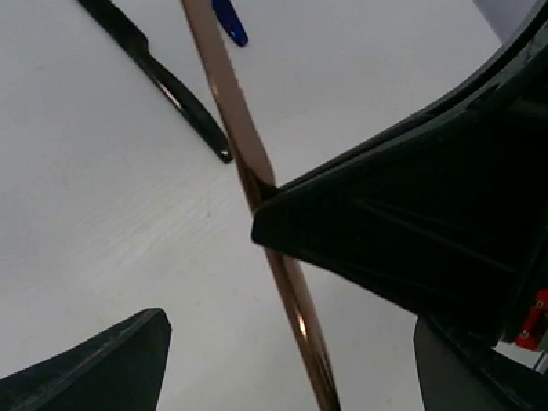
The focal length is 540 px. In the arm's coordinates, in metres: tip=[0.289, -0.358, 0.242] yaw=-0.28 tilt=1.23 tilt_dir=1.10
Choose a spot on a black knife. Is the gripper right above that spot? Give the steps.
Black knife: at (123, 32)
Spot straight below the gripper: (132, 376)
Error right in the image ≈ -0.033 m
Error up in the image ≈ 0.231 m
Image right, in the arm's axes = (cos(yaw), sin(yaw)) = (cos(-0.28), sin(-0.28)) = (0.961, -0.276)
Image up, in the arm's axes = (-sin(yaw), cos(yaw)) = (0.276, 0.961)
Move = error right * image right + error up * image up = -0.033 * (0.961, -0.276) + 0.231 * (0.276, 0.961) = (0.032, 0.231) m
Target = tip + move = (0.289, -0.358) + (0.032, 0.231) = (0.321, -0.127) m
Length of the move = sqrt(0.032^2 + 0.231^2) = 0.233 m
Lined up (within 0.02 m)? 0.233 >= 0.02, so no
